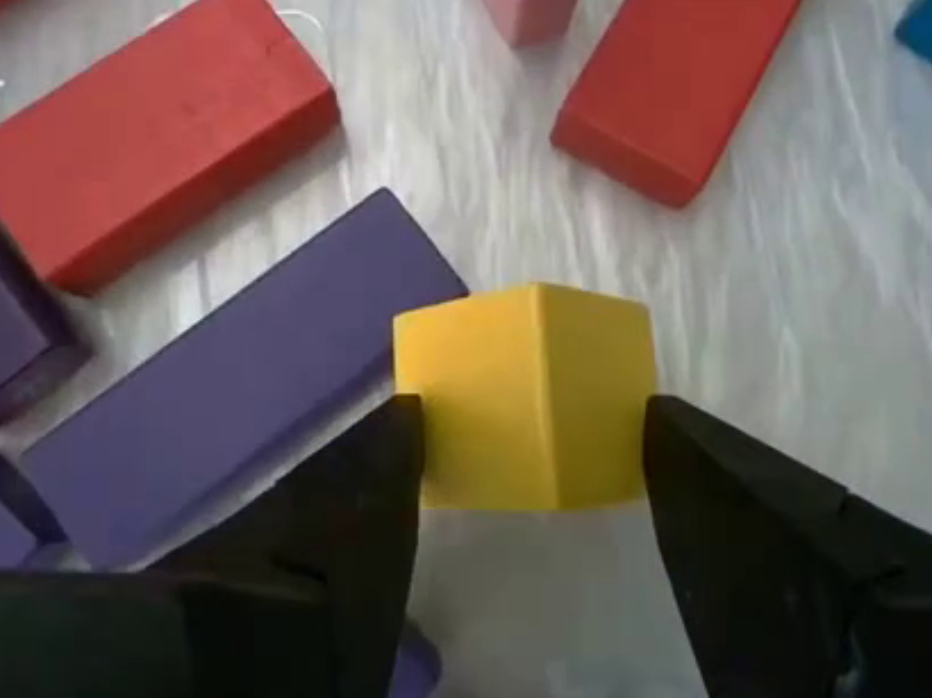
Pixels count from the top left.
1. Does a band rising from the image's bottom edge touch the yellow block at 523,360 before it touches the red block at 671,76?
Yes.
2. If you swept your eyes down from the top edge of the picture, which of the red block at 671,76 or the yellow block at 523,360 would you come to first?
The red block.
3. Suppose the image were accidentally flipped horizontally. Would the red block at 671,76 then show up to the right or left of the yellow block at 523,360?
Left.
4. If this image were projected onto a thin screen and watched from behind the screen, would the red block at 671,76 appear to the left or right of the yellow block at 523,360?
Left.
